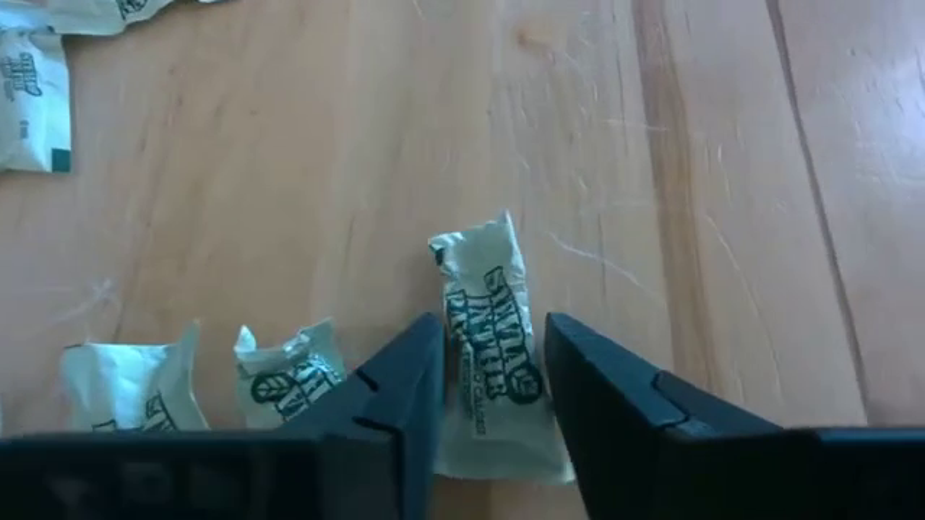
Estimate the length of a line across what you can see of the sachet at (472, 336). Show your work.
Actual size ≈ 5.5 cm
Opposite edges: (448, 232), (505, 478)
Apparent size = √((505 - 448)² + (478 - 232)²) = 253 px
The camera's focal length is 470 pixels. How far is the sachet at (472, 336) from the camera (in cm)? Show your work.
Distance = focal length × actual size / apparent size = 470 × 5.5 / 253 = 10.2 cm
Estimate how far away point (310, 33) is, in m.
0.138
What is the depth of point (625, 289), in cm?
11.6
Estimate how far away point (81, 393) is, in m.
0.098
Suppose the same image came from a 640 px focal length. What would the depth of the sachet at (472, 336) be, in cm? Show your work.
Distance = focal length × actual size / apparent size = 640 × 5.5 / 253 = 13.9 cm
